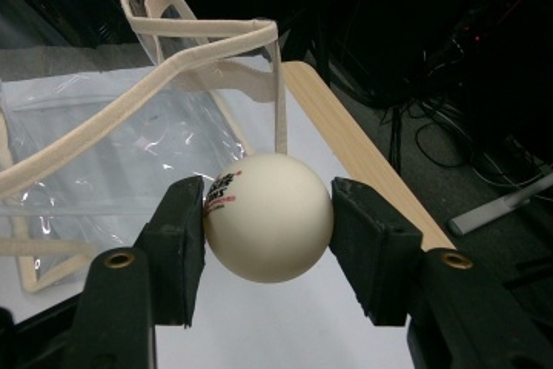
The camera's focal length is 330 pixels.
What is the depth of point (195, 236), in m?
0.085
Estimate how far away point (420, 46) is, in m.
1.311
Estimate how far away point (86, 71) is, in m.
0.409
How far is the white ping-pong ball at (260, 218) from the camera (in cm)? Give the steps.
Physical size ≈ 3.5 cm
Endpoints: (205, 218), (332, 218)
Size in the image = 332 − 205 = 127 px
Depth = focal length × physical size / size in the image = 330 × 3.5 / 127 = 9.1 cm
